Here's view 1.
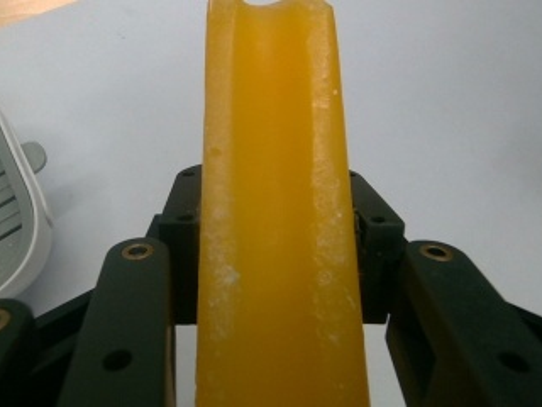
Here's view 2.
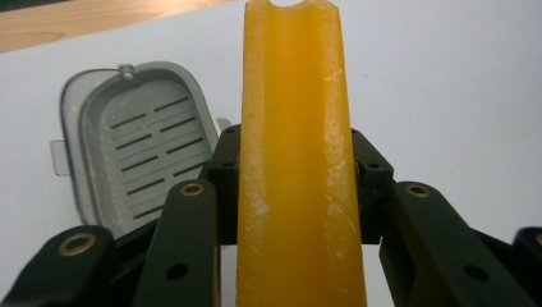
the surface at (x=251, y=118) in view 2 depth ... 8.1 cm
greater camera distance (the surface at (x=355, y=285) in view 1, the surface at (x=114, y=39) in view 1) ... the surface at (x=114, y=39) in view 1
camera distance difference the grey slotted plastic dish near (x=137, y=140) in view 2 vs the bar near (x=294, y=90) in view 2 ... 10.3 cm
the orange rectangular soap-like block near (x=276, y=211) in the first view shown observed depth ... 7.7 cm
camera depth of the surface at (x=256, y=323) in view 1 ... 7.0 cm
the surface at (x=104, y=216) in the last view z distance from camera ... 16.4 cm
